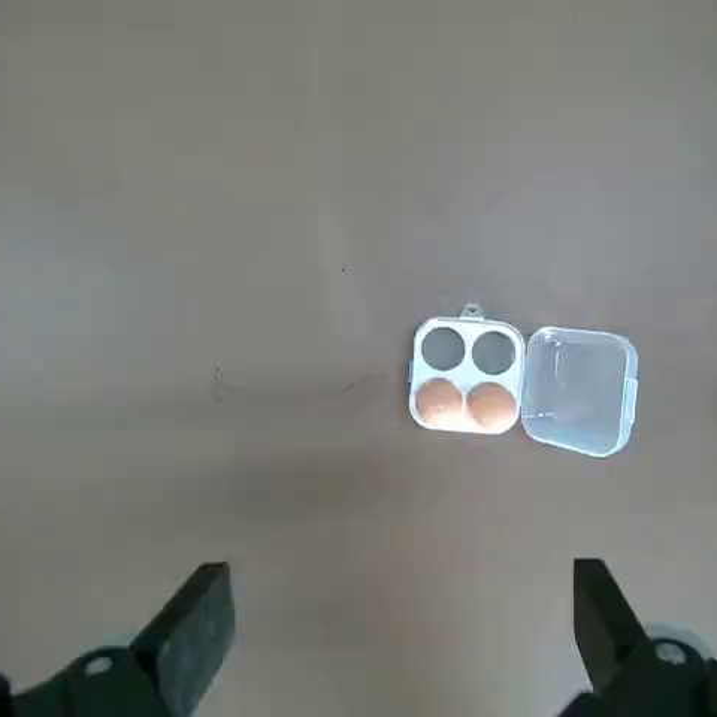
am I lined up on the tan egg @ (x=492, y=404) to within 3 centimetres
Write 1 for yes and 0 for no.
0

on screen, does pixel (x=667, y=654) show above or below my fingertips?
below

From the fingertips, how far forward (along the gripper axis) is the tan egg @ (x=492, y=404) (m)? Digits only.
0.362

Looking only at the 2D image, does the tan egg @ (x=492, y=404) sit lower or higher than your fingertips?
higher

